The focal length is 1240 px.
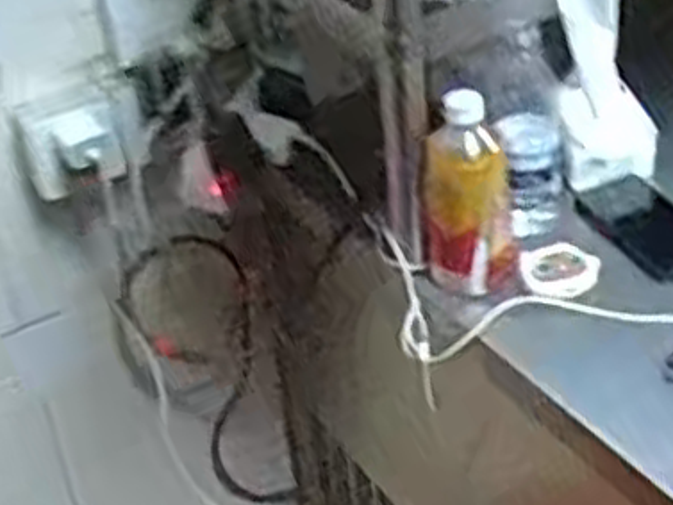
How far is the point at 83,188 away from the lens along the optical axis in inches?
49.70

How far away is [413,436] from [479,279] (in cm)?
38.7

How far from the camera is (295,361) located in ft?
4.45

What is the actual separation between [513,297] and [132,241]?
47.6 cm

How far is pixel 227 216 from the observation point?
4.026ft

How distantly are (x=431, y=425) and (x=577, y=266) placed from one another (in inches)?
15.55

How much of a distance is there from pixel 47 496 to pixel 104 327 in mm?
234

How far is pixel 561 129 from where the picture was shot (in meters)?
1.13

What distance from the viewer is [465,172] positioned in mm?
1036

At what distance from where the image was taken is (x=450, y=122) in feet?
3.36

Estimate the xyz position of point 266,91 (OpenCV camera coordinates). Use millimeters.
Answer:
(-67, -157, 1223)

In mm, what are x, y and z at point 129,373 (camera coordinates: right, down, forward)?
(-236, 139, 1478)

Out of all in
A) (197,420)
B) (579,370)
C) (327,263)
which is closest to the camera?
(579,370)

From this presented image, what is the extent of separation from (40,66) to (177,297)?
0.29 metres

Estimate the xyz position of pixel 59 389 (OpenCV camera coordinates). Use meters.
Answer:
(-0.305, 0.152, 1.436)

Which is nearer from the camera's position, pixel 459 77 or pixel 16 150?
pixel 459 77

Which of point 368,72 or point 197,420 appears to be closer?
point 368,72

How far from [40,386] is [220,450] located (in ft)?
0.73

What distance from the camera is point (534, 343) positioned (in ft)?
3.34

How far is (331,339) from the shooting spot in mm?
1354

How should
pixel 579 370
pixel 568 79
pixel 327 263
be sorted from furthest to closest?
pixel 327 263 → pixel 568 79 → pixel 579 370

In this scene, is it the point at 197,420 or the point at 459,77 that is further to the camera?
the point at 197,420

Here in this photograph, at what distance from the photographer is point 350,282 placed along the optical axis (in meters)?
1.31
